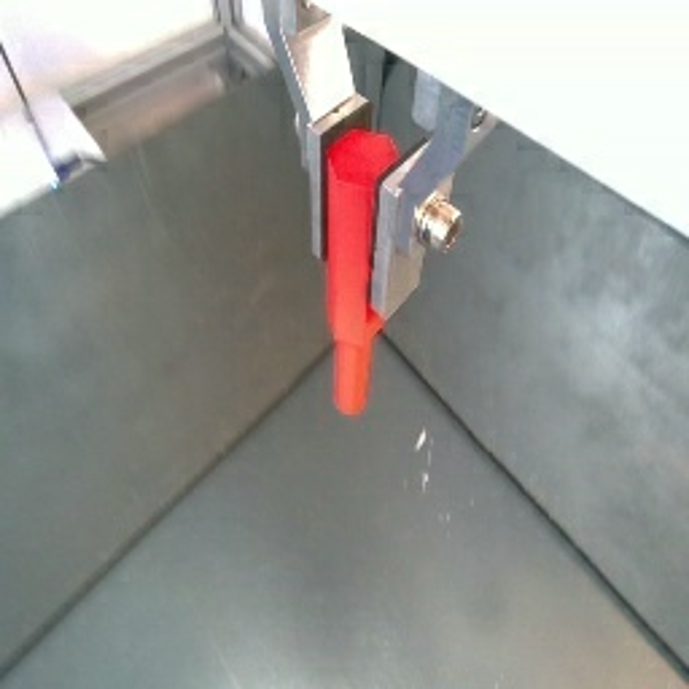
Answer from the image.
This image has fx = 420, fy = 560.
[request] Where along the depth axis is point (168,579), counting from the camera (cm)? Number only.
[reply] 34.0
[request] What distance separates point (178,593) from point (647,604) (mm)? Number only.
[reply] 376
